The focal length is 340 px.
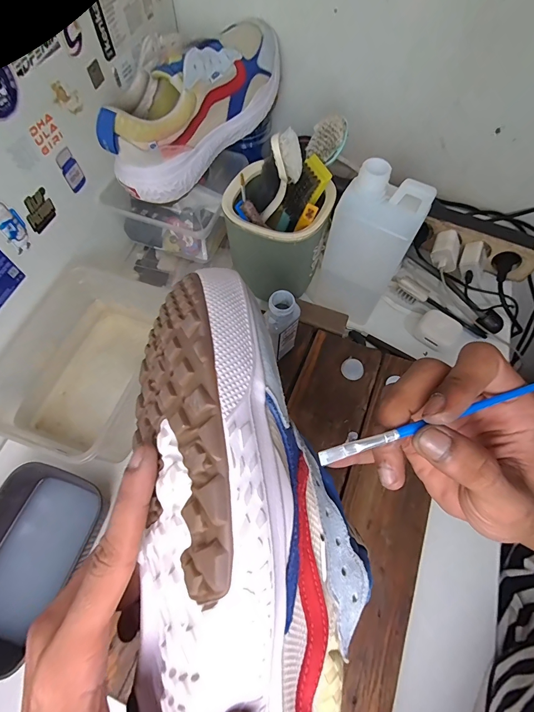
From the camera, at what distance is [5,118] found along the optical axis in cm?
31.5

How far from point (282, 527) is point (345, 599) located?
0.091 meters

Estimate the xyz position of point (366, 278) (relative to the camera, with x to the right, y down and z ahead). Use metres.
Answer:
(0.122, -0.095, 0.418)

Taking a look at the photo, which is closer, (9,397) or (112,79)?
(9,397)

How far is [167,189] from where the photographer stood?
1.381 ft

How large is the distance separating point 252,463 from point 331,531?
3.58 inches

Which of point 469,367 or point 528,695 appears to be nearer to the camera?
point 469,367

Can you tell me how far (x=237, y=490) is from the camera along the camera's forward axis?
0.112 metres

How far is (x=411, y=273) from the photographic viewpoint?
54.7cm

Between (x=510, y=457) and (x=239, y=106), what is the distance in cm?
48.0

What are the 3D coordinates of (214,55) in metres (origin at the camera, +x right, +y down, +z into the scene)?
(-0.062, -0.352, 0.399)

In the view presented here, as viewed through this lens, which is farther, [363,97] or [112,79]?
[363,97]

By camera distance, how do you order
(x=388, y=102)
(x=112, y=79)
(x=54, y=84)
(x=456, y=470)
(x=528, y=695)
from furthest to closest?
(x=388, y=102) > (x=112, y=79) > (x=54, y=84) > (x=528, y=695) > (x=456, y=470)

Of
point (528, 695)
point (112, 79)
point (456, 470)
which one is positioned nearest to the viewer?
point (456, 470)

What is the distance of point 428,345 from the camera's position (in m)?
0.480

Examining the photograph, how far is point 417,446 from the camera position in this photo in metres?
0.168

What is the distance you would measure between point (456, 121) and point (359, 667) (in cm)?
69.4

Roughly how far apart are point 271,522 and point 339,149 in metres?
0.414

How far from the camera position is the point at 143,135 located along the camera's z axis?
36.9cm

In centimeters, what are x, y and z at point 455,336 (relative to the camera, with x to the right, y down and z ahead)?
(25.7, -2.7, 46.5)

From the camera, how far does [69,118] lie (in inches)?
14.95

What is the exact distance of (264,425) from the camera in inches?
5.22

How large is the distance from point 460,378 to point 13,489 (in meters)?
0.434
